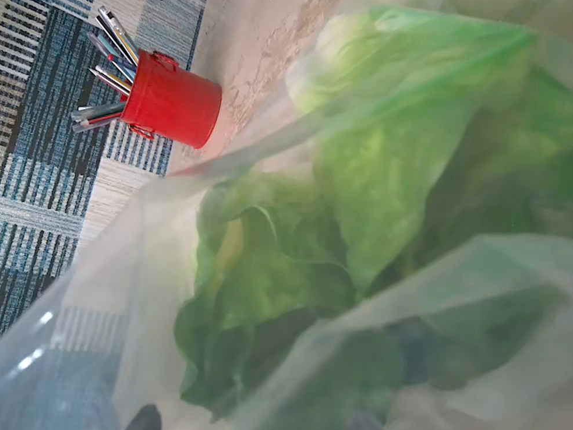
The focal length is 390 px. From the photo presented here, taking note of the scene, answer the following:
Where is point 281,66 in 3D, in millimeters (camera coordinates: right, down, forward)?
(-7, -145, 408)

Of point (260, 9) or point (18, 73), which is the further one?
point (18, 73)

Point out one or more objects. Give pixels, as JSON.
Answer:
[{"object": "zip-top bag", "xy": [124, 343]}]

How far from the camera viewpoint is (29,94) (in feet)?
2.05

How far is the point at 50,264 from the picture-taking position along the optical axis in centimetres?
64.7

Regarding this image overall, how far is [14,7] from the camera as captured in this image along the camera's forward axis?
2.004 feet

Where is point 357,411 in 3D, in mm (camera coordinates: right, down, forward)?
(25, 66, 147)

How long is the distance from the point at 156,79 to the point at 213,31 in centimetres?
20.6

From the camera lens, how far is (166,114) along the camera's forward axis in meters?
0.49

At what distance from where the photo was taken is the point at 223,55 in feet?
1.87

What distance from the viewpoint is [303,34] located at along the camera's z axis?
0.38 metres

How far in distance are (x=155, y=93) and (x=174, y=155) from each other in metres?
0.19

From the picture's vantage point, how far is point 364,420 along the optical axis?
0.292ft

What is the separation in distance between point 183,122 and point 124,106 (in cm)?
7.6

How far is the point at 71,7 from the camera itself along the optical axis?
661mm

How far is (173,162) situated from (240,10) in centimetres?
24.8
